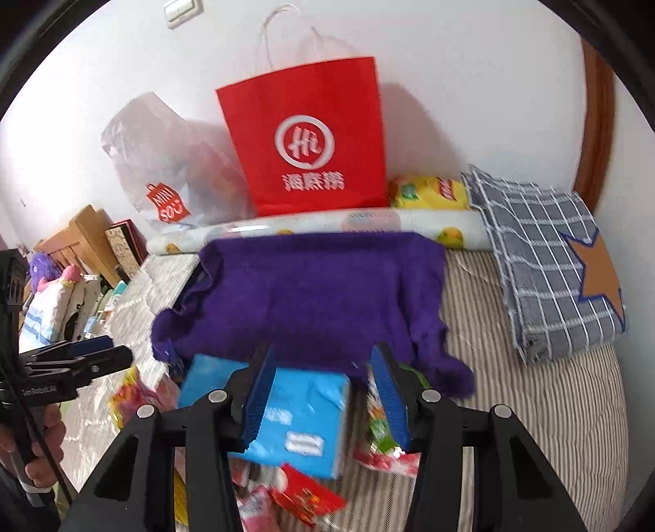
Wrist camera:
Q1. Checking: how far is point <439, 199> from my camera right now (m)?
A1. About 0.371 meters from the camera.

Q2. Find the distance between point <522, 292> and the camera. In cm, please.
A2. It's about 21.9 centimeters away.

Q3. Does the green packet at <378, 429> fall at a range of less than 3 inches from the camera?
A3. no

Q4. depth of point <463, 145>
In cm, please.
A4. Roughly 36.1 centimeters.

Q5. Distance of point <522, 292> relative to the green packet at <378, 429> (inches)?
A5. Roughly 8.4 inches.

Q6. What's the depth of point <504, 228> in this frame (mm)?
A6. Its depth is about 253 millimeters.

